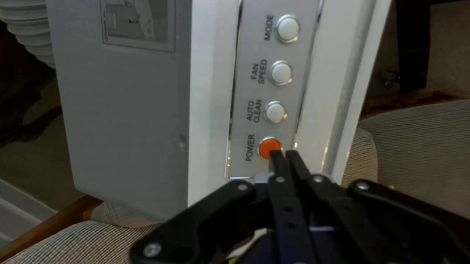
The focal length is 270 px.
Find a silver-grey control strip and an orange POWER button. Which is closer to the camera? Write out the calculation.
Silver-grey control strip: pixel (278, 21), depth ≈ 15.4 cm
Orange POWER button: pixel (270, 144), depth ≈ 18.0 cm
Depths: 15.4 < 18.0
Closer: silver-grey control strip
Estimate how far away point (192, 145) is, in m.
0.173
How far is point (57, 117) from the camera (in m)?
1.049
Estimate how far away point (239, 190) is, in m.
0.117
